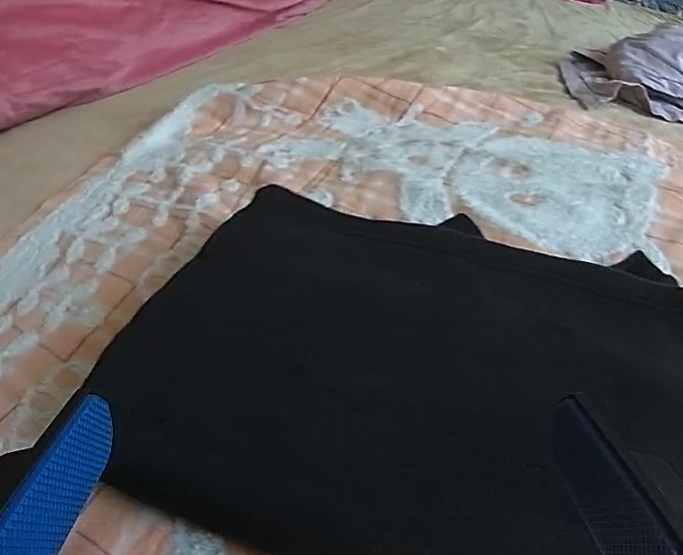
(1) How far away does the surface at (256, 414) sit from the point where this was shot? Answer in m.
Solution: Maybe 0.242m.
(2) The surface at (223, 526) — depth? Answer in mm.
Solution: Its depth is about 211mm.
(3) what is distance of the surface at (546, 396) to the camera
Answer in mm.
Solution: Approximately 249mm.
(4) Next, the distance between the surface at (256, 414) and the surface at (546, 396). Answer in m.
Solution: My estimate is 0.139m.
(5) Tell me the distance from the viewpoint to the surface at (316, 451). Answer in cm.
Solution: The surface at (316, 451) sits about 22.8cm away.
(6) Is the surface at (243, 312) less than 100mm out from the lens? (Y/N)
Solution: N
